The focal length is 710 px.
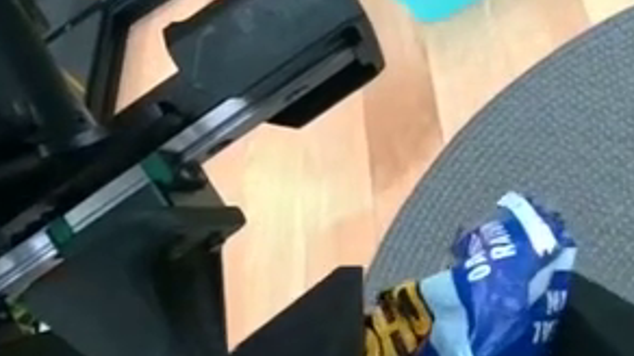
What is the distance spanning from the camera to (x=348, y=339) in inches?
3.18

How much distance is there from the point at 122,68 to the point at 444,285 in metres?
0.600

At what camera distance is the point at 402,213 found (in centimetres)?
37.0

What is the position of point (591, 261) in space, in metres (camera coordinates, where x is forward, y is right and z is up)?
(0.293, 0.119, -0.036)

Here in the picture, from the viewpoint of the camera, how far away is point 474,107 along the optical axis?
0.376 m

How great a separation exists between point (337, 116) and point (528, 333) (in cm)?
35.9

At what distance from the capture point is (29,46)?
15.0cm

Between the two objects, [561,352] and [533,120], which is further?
[533,120]

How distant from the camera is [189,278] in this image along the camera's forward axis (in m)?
0.148

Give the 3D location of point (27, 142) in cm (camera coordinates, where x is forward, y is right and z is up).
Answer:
(14.1, -5.5, 0.7)

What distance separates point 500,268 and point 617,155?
0.814ft

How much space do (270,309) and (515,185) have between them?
0.154 metres

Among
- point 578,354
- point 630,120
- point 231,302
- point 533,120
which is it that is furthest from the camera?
point 231,302

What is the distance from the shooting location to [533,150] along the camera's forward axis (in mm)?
339

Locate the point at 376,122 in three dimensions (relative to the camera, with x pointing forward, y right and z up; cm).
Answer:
(41.9, 3.7, 3.3)

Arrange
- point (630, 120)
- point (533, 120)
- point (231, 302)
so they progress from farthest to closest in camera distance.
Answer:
point (231, 302), point (533, 120), point (630, 120)

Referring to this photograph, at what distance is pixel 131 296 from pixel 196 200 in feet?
0.073

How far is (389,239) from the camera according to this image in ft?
1.202

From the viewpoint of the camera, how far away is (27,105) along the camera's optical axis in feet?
0.462

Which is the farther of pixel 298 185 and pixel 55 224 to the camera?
pixel 298 185

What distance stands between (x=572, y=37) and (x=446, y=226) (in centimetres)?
11.9

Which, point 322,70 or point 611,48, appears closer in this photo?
point 322,70

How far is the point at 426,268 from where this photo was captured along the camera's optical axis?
34.4 centimetres
